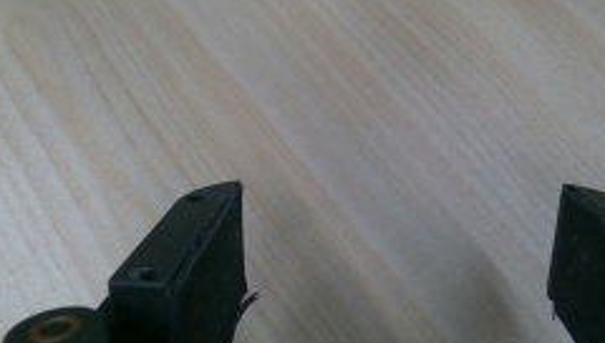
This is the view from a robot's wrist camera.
How far away does point <147, 119> sit from the point where this was shot?
Options: 138 millimeters | 64 millimeters
138 millimeters
Give the 3D distance separating point <76, 56> and point <318, 39>.
Options: 32 millimeters | 121 millimeters | 62 millimeters | 235 millimeters
62 millimeters
Quick sanity check: point <119, 134> more than 100 millimeters out from the camera?
Options: Yes | No
Yes
What distance is there between point <449, 11> and point <485, 81>? Roughly is fine.
22 millimeters
What's the range from the camera to point <76, 56>?
Options: 145 millimeters | 219 millimeters
145 millimeters
